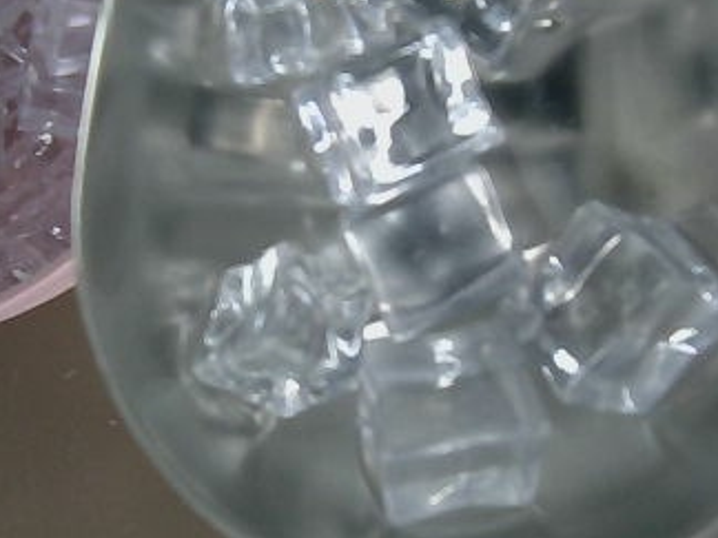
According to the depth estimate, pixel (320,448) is 4.8 inches from the camera.
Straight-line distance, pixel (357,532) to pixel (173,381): 1.1 inches.
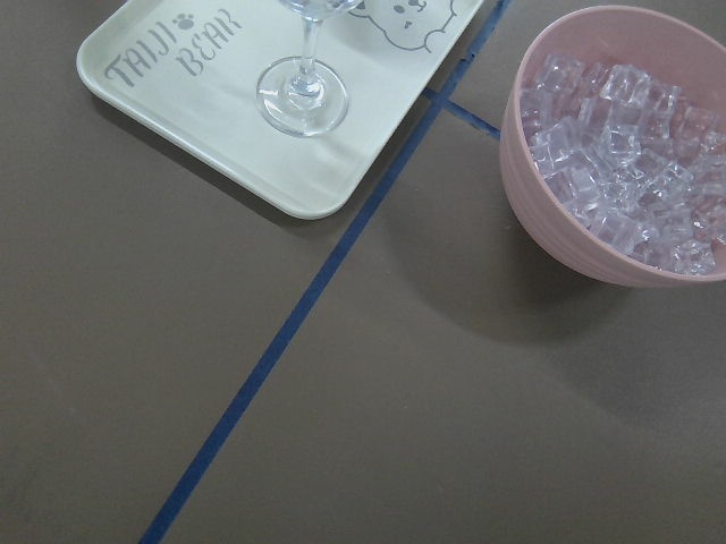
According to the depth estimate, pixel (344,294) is 14.3 inches from the camera.
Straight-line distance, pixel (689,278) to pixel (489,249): 5.2 inches.
